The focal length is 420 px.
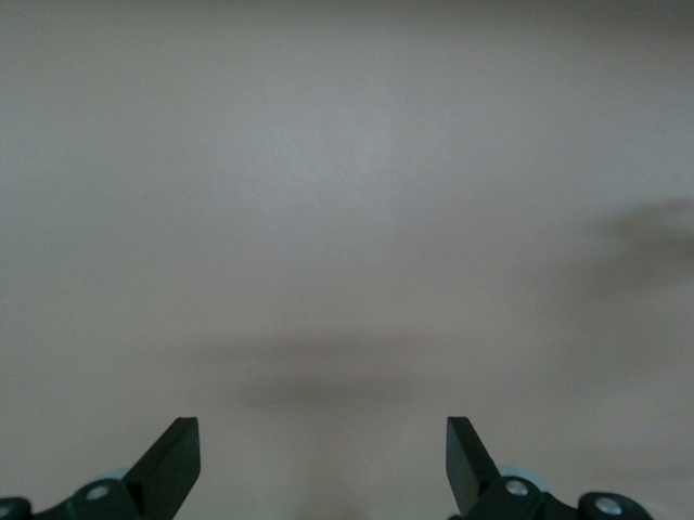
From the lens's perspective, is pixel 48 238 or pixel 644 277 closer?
pixel 48 238

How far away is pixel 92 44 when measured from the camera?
593 millimetres

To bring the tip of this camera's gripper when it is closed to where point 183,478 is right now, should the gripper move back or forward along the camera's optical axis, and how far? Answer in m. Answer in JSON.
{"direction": "back", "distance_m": 0.025}

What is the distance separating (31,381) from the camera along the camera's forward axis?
25.13 inches

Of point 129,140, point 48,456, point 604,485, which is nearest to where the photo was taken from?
point 129,140

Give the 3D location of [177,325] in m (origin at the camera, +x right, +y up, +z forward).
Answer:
(-0.264, -0.093, 0.639)

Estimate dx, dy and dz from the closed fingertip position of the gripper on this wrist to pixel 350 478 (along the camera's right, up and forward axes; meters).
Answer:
(0.011, -0.284, 0.512)

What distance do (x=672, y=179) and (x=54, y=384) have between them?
1.008 meters

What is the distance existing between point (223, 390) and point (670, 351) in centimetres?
72.0

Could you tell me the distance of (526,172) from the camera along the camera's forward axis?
639 mm

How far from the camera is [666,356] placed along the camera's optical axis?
67.8cm

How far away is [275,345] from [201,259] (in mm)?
172

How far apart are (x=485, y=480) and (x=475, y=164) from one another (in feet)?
1.910

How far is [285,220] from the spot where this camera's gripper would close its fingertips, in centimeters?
49.1

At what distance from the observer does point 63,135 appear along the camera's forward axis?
0.604 metres

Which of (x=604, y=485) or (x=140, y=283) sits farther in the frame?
(x=604, y=485)

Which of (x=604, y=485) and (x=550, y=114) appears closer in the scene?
(x=550, y=114)

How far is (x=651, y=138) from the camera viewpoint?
0.641 metres

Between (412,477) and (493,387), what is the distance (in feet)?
0.649

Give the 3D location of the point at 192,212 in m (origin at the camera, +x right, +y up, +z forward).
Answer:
(-0.235, 0.077, 0.623)

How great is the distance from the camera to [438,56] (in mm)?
615

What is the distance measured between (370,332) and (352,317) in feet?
0.115

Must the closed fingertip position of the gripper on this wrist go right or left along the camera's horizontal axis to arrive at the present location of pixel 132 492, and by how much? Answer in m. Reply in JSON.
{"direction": "left", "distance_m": 0.048}

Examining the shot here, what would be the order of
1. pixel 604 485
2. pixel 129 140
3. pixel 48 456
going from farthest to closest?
1. pixel 604 485
2. pixel 48 456
3. pixel 129 140

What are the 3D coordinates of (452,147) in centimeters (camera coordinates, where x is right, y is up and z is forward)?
(15.4, 17.6, 63.0)

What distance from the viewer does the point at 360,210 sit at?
63.4 cm

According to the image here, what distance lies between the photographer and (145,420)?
651 millimetres
